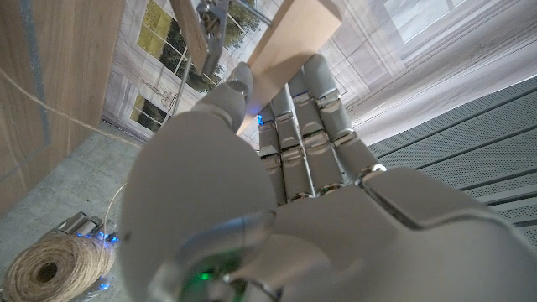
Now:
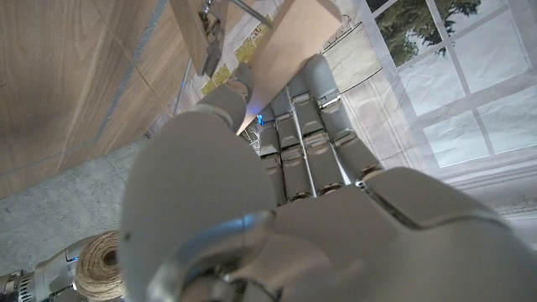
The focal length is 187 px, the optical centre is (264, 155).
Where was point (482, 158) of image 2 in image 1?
[442, 16]
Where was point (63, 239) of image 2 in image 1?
hidden
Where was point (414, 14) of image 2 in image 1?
out of view
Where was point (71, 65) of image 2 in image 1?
out of view
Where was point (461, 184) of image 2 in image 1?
[425, 52]
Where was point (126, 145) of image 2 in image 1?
[87, 137]
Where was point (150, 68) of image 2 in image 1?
[58, 30]
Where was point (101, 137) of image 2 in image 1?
[52, 137]
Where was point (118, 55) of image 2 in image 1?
out of view
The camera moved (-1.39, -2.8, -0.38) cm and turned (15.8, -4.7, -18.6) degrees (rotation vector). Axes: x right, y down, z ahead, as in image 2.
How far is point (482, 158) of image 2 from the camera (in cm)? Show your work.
Same point in image 1: (442, 16)
Lens distortion: small, but non-square pixels can throw off triangulation
Estimated depth ≈ 42.0 cm
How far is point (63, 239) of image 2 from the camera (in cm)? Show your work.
Same point in image 1: hidden, so can't triangulate
Estimated depth ≈ 66.4 cm
